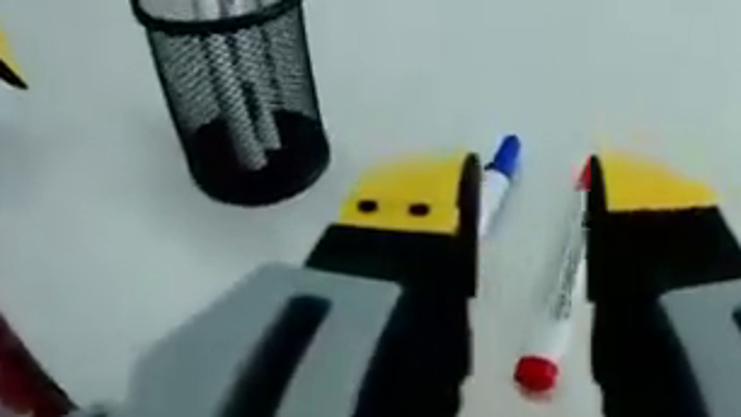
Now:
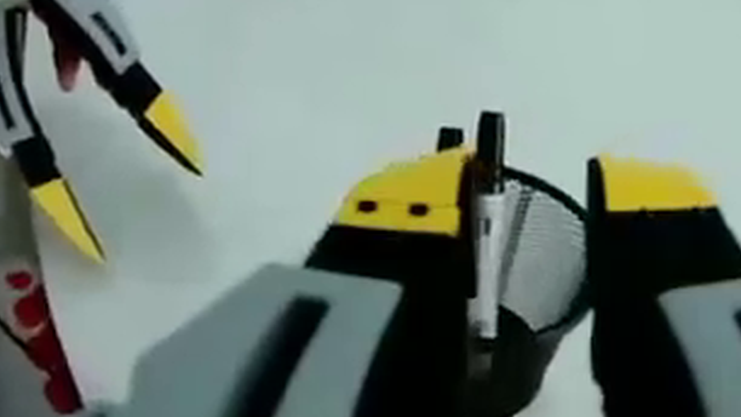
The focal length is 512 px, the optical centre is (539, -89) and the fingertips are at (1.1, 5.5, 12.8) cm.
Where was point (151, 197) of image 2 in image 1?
[0, 134]
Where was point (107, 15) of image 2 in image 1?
out of view
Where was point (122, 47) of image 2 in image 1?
out of view
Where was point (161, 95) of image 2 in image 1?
out of view
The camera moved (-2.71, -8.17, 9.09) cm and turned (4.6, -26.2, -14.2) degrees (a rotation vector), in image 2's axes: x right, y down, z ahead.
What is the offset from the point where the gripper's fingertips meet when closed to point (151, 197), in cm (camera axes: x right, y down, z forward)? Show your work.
In image 1: (0, 134)
Lens distortion: too large to triangulate
Depth ≈ 19.3 cm
Right of the camera ≈ -22.2 cm
Down from the camera ≈ 16.4 cm
From the fingertips = (right, down, depth) − fingertips = (-22.2, 16.4, 19.3) − (1.1, 5.5, 12.8) = (-23.3, 10.9, 6.5) cm
Between the fingers? no
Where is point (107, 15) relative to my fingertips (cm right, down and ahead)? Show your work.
In image 1: out of view, so can't triangulate
Depth ≈ 18.8 cm
Right of the camera ≈ -22.2 cm
Down from the camera ≈ 5.4 cm
From the fingertips = (right, down, depth) − fingertips = (-22.2, 5.4, 18.8) − (1.1, 5.5, 12.8) = (-23.3, -0.1, 6.0) cm
Between the fingers? no
